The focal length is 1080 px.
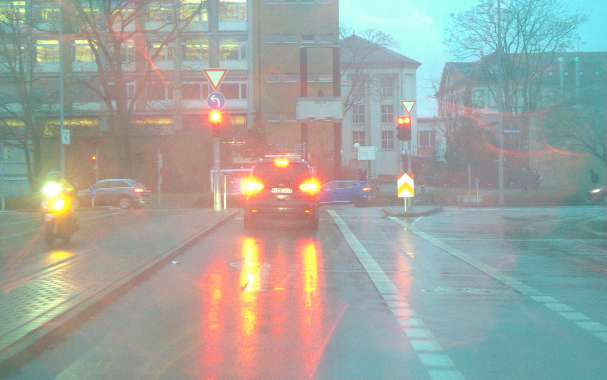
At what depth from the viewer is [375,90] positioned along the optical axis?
114 feet

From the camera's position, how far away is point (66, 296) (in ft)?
37.1

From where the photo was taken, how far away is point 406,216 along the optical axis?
34.7 meters

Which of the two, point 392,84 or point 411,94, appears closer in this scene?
point 392,84

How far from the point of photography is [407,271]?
34641 mm

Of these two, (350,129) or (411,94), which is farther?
(411,94)

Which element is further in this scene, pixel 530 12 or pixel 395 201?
pixel 395 201

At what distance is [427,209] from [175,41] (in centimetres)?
964

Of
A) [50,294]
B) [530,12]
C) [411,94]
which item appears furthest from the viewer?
[411,94]

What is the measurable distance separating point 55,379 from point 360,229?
89.3 ft

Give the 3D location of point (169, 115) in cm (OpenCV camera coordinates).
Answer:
(-424, -226, 3481)

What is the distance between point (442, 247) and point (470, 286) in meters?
1.50

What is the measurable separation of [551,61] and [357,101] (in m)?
8.35

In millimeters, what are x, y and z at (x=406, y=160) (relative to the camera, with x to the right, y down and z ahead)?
(3370, -816, 34653)

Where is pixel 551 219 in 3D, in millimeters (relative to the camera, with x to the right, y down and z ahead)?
(6459, 868, 28012)

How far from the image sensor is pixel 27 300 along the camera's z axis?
440 inches

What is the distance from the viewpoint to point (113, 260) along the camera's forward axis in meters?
15.8

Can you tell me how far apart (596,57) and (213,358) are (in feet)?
50.4

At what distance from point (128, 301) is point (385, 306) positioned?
23192mm

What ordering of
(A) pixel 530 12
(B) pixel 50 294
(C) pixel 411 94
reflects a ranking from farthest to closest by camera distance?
(C) pixel 411 94 > (A) pixel 530 12 > (B) pixel 50 294

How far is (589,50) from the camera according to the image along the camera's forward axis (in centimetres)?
2750

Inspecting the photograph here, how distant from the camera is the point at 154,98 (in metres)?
34.8

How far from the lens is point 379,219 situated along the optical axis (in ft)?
114
